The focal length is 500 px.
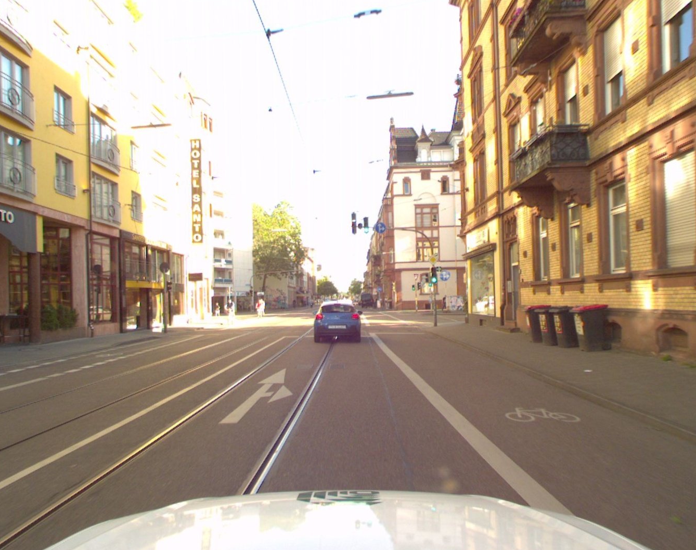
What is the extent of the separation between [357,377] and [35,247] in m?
15.2

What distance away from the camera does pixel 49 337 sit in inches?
763

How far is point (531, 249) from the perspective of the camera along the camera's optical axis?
17.3 m

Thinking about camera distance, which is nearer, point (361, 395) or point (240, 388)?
point (361, 395)

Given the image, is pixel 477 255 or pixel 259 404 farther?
pixel 477 255

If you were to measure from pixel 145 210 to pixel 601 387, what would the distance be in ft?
88.1

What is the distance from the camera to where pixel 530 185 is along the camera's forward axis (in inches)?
601

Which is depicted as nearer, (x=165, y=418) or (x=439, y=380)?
(x=165, y=418)

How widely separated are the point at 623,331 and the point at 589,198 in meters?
3.58

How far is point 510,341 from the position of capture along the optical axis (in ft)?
50.3

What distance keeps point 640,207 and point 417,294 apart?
49.1 m

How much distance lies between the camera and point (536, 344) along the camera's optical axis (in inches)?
529

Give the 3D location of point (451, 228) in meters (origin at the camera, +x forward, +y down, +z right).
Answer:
(60.20, -5.27, 12.09)

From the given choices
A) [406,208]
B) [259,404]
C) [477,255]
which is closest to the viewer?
[259,404]

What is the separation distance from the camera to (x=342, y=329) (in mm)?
17316

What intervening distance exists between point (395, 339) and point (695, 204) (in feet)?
37.1

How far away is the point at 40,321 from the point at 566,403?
63.1ft

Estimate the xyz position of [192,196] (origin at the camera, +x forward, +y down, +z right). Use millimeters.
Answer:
(36564, -5560, -11389)

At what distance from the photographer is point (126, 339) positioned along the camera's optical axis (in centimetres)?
2134

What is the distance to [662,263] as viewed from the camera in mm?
10331

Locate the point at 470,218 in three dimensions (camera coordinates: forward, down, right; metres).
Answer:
(25.16, -2.68, 5.95)

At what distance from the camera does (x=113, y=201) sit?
25459 mm

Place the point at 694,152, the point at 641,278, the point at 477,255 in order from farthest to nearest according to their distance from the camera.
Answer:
1. the point at 477,255
2. the point at 641,278
3. the point at 694,152
